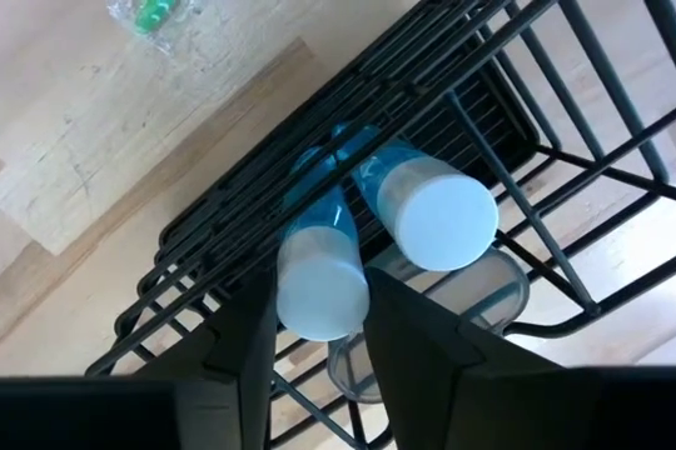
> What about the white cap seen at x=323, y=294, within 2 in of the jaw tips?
yes
